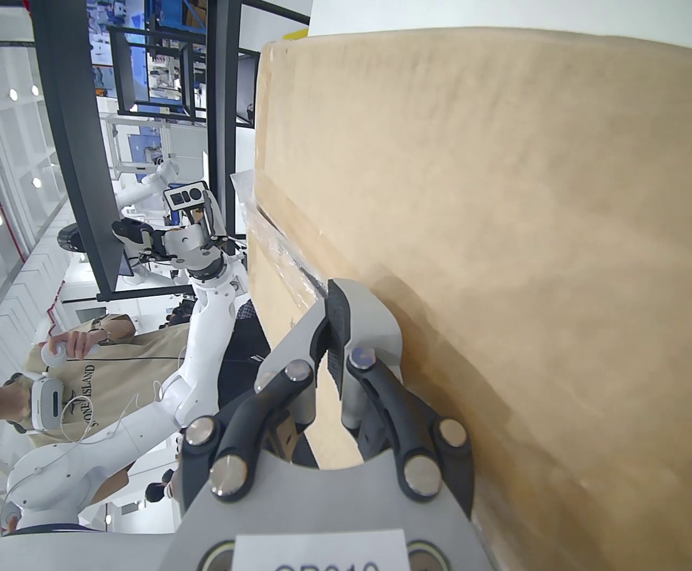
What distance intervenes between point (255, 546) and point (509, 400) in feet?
0.25

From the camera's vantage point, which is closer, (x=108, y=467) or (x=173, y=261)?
(x=173, y=261)

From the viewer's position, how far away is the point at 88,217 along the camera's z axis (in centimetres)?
56.8

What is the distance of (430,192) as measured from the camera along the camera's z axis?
0.09 m

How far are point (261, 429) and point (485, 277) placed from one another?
77 millimetres

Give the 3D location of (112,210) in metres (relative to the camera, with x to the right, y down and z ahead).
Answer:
(-0.656, -0.224, 0.747)

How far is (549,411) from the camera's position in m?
0.07

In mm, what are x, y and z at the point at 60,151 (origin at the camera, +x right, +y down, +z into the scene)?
(-550, -273, 484)

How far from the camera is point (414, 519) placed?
0.05 meters

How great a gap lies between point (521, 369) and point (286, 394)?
6.9cm

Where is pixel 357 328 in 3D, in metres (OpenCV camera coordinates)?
(0.007, 0.015, 0.090)

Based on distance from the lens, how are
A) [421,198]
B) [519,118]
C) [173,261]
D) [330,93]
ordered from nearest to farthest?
[519,118], [421,198], [330,93], [173,261]

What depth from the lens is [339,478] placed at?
57mm

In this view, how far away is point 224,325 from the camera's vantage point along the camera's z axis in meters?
0.52

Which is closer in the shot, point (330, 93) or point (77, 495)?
point (330, 93)

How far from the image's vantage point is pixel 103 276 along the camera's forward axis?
65.1cm

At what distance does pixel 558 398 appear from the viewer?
2.63 inches

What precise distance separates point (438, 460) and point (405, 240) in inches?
2.88

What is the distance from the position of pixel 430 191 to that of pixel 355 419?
8.3 cm

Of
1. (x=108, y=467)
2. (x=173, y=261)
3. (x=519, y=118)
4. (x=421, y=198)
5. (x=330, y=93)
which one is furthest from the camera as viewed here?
(x=108, y=467)

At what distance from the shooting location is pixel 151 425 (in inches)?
21.23
